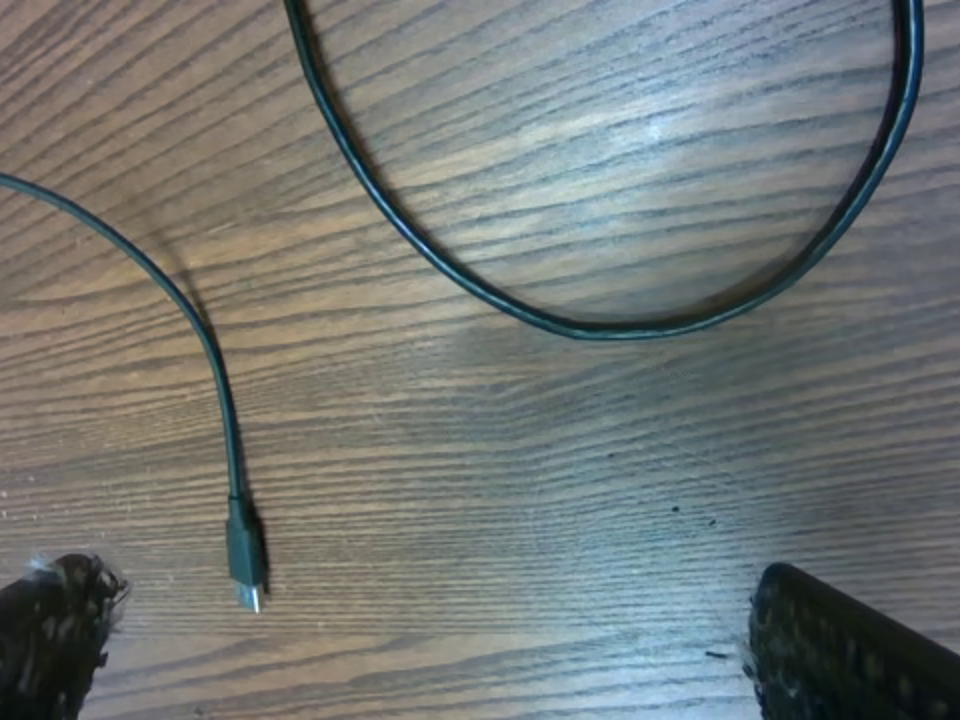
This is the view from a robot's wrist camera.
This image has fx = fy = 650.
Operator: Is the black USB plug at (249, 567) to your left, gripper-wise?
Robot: Yep
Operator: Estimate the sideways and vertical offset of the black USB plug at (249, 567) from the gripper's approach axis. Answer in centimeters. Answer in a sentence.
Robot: To center the black USB plug at (249, 567) on the tool axis, the gripper moves 7.6cm left and 11.1cm down.
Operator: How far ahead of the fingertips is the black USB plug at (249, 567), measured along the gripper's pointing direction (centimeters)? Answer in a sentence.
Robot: The along-axis distance from the fingertips to the black USB plug at (249, 567) works out to 12.6cm.
